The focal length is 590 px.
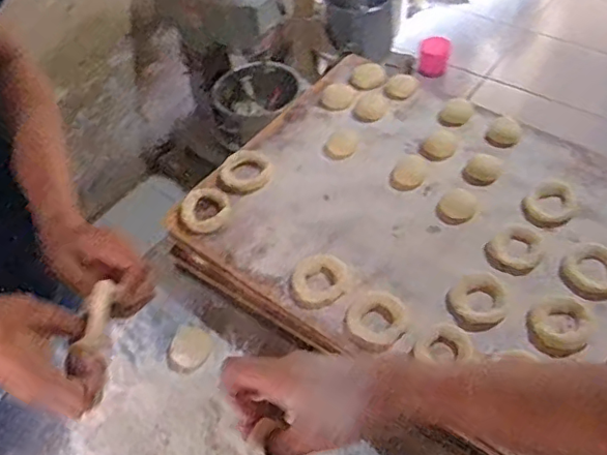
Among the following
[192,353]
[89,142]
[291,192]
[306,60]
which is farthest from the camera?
[306,60]

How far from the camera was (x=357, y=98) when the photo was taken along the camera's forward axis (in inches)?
34.76

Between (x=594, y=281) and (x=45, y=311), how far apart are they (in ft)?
1.849

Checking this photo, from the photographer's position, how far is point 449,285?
26.20 inches

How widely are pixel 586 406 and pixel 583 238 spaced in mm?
206

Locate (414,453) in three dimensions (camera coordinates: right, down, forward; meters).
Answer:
(0.112, 0.227, 0.593)

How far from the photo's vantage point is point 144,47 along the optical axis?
1938 mm

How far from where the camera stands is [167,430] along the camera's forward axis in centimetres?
62.9

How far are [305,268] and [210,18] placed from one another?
134.8 cm

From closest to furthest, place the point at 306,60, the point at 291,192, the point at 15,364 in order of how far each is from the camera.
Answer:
the point at 15,364 < the point at 291,192 < the point at 306,60

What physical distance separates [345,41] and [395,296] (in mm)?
1800

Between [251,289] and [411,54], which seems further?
[411,54]

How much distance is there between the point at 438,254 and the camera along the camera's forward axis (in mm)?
695

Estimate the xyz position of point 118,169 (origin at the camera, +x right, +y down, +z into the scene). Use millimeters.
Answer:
(-660, -209, 2114)

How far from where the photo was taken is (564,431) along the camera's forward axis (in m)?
0.565

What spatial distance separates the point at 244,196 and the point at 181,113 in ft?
4.715

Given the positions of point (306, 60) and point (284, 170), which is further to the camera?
point (306, 60)

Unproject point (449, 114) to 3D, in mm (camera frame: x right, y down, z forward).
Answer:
(207, -162, 843)

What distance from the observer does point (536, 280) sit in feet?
2.155

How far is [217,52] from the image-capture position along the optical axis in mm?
1983

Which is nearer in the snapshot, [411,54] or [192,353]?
[192,353]

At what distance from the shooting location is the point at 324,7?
2183 mm

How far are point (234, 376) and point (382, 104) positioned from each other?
546mm
